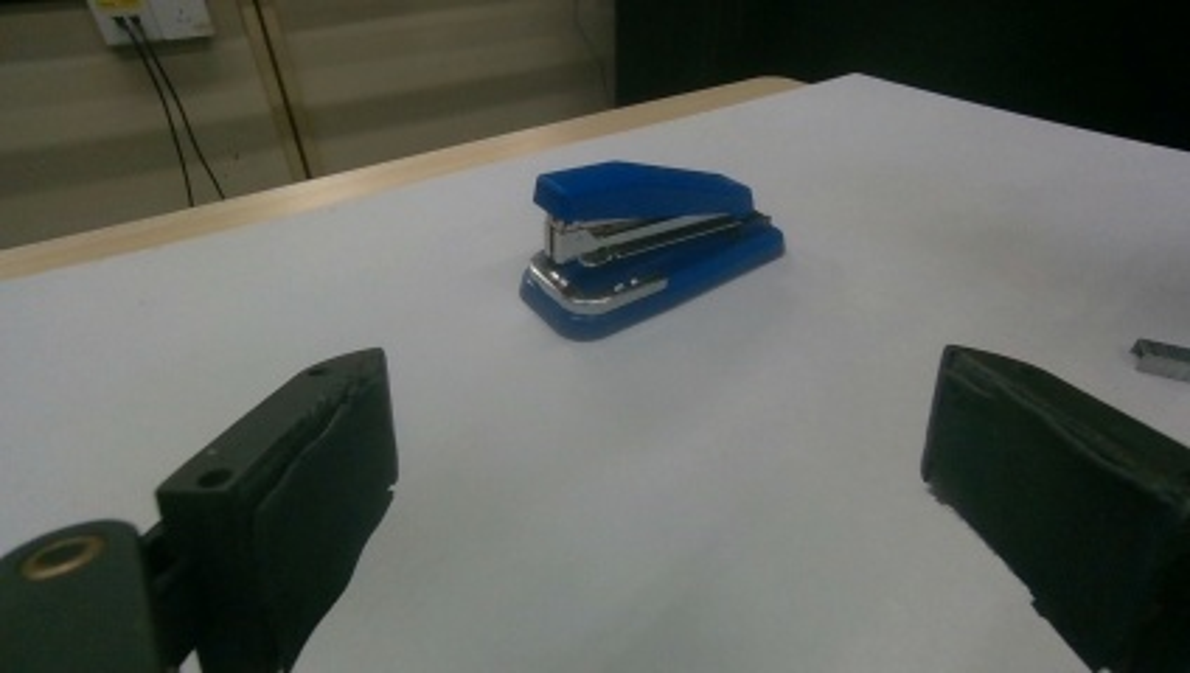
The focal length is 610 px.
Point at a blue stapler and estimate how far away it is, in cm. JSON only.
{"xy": [658, 231], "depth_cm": 28.1}
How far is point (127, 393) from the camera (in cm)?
23.4
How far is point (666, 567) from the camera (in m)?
0.18
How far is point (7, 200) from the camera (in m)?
1.05
